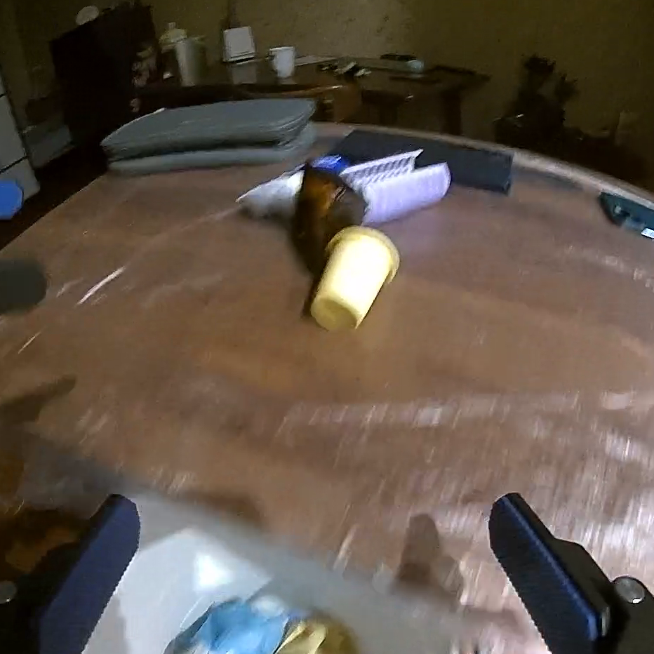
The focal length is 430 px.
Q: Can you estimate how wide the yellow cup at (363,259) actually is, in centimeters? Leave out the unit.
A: 2.8
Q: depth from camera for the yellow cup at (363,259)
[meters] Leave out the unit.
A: 0.198
